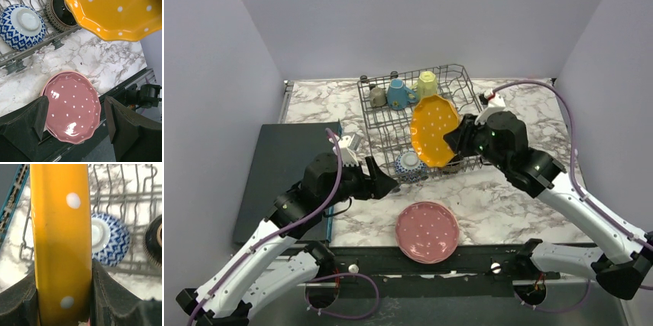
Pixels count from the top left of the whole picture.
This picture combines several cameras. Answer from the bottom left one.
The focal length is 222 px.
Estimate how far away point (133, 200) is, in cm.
44.9
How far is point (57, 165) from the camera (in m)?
0.094
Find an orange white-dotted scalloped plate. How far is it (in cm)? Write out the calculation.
Pixel: (59, 200)
Edges: (32, 228), (91, 226)
Span in the image = √((91 − 32)² + (228 − 226)²) = 59 px
Actual span ≈ 2.6 cm
Distance from the camera = focal length × actual span / span in the image = 222 × 2.6 / 59 = 9.8 cm
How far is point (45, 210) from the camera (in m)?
0.091
